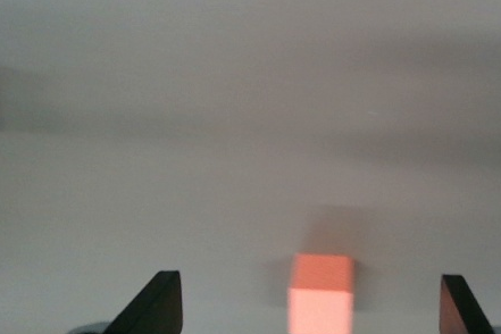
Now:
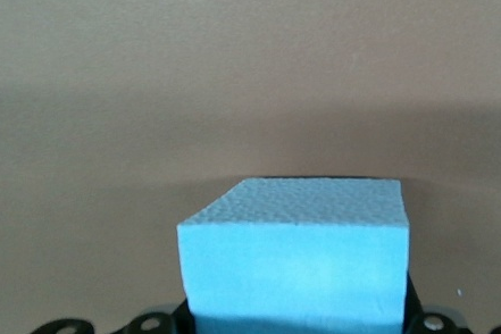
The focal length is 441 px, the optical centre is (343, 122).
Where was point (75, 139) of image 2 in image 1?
[209, 40]
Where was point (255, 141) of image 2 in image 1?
[288, 42]
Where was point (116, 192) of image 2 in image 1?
[227, 64]
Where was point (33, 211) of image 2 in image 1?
[189, 72]
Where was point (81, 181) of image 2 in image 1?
[211, 59]
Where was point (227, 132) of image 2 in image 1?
[276, 38]
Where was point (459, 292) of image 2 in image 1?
[375, 110]
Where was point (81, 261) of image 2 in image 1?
[210, 95]
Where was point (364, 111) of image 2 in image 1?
[335, 30]
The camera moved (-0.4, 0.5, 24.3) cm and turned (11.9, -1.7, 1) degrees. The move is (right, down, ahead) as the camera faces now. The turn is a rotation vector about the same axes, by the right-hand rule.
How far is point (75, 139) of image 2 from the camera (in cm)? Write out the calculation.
Match in image 1: (209, 40)
Lens distortion: small
With the camera's turn undone = (209, 40) rotated by (-11.9, 1.7, -1) degrees = (225, 135)
Shift in x = 225 - 75 = 150 px
Pixels from centre = 225 - 343 = -118 px
Depth = (focal length × move right - pixels from centre × move ahead) / shift = (441 × (-0.4) - (-118) × 24.3) / 150 = (-176.4 - (-2867.4)) / 150 = 2691 / 150 = 17.9 cm
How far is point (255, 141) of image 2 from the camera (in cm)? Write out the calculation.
Match in image 1: (288, 42)
Lens distortion: small
With the camera's turn undone = (288, 42) rotated by (-11.9, 1.7, -1) degrees = (301, 135)
Shift in x = 301 - 255 = 46 px
Pixels from centre = 301 - 343 = -42 px
Depth = (focal length × move right - pixels from centre × move ahead) / shift = (441 × (-0.4) - (-42) × 24.3) / 46 = (-176.4 - (-1020.6)) / 46 = 844.2 / 46 = 18.4 cm
